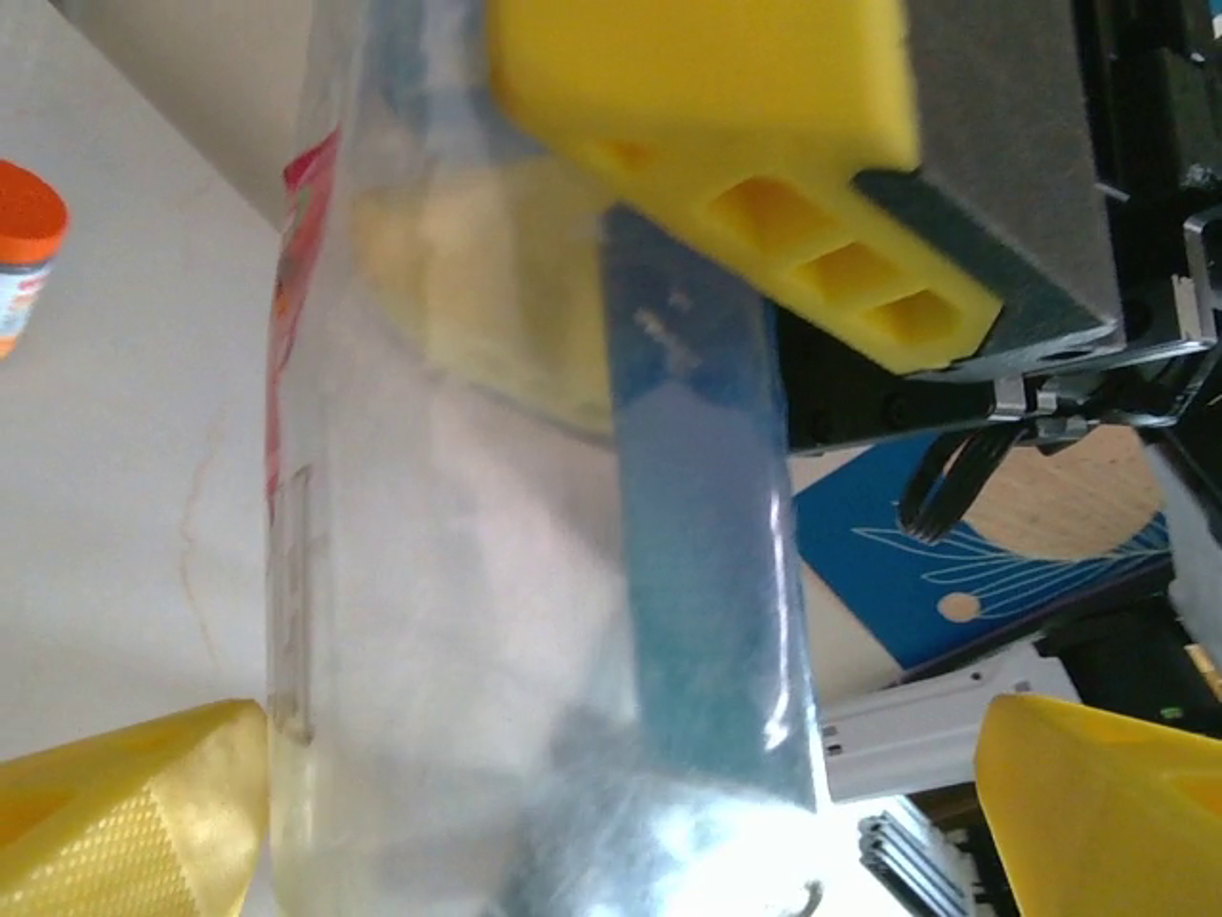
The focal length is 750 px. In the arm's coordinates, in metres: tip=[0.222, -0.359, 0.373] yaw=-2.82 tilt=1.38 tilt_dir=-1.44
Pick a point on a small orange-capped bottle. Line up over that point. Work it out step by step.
Small orange-capped bottle: pixel (23, 251)
Going straight down, the gripper lands at: (624, 737)
Offset right in the picture ≈ -0.159 m
Offset up in the picture ≈ 0.284 m
Picture right, in the arm's axes = (cos(yaw), sin(yaw)) = (cos(-2.82), sin(-2.82)) = (-0.949, -0.316)
Picture up, in the arm's axes = (-sin(yaw), cos(yaw)) = (0.316, -0.949)
Move = offset right × picture right + offset up × picture up = -0.159 × (-0.949, -0.316) + 0.284 × (0.316, -0.949) = (0.241, -0.219) m
Goal = tip + move = (0.222, -0.359) + (0.241, -0.219) = (0.463, -0.578) m
Length of the move = √(0.241² + (-0.219)²) = 0.326 m
Lined up before the move (within 0.02 m)? 0.326 ≥ 0.02, so no
